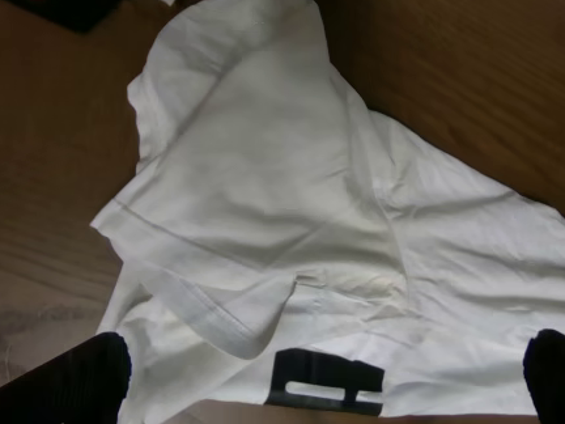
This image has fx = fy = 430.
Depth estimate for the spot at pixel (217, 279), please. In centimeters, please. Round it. 26 centimeters
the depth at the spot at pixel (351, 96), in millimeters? 295 millimeters
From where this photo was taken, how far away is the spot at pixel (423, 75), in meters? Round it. 0.32 meters
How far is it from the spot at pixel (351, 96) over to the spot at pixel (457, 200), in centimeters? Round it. 11 centimeters
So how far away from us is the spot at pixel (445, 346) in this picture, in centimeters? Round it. 31 centimeters
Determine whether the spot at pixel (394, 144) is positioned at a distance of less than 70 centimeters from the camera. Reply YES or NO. YES
